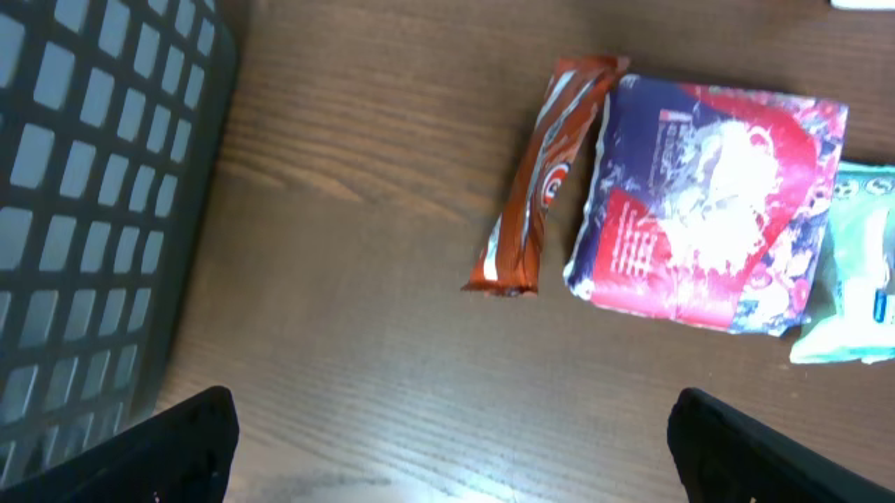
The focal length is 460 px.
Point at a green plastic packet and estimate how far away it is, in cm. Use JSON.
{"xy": [849, 330], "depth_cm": 24.5}
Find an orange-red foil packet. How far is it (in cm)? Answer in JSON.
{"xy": [585, 77], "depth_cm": 28.2}
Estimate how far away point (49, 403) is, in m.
0.23
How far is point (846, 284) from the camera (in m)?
0.24
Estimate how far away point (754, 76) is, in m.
0.30
